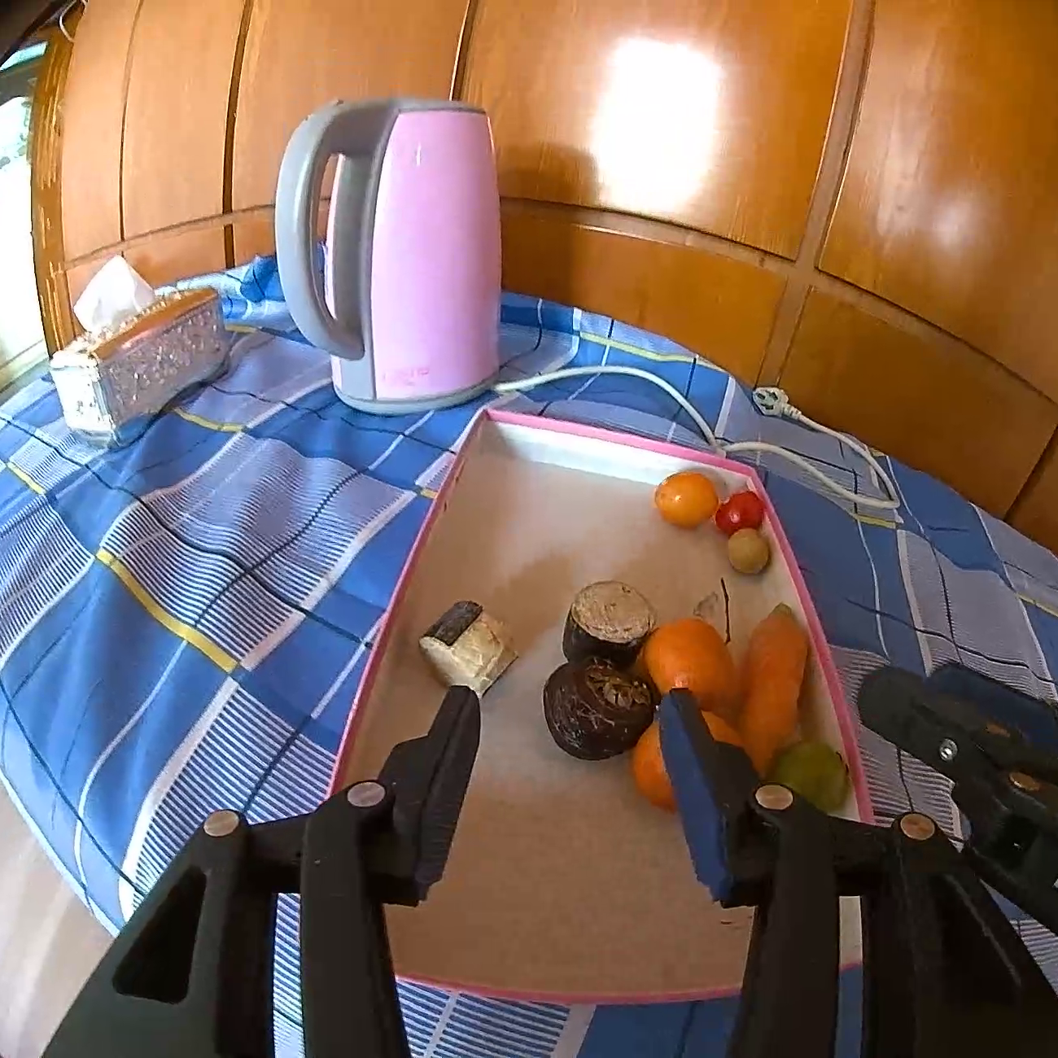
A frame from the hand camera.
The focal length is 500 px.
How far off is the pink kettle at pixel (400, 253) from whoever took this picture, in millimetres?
~267 millimetres
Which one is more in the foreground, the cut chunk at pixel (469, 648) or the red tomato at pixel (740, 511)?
the cut chunk
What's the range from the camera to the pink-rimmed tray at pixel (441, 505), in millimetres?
~238 millimetres
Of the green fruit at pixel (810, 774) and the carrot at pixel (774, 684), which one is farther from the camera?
the carrot
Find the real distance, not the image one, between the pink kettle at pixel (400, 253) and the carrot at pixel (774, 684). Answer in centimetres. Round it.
~33 centimetres
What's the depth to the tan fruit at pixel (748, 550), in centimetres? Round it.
~27 centimetres
